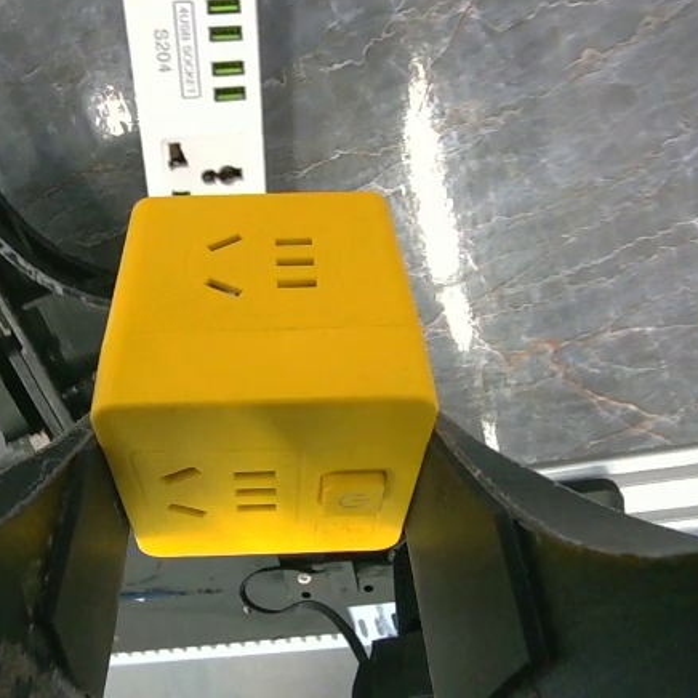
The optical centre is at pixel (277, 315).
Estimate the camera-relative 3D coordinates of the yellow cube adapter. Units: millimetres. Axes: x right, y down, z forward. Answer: (-2, 16, 108)
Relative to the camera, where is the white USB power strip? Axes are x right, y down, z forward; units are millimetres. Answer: (-32, -113, 231)
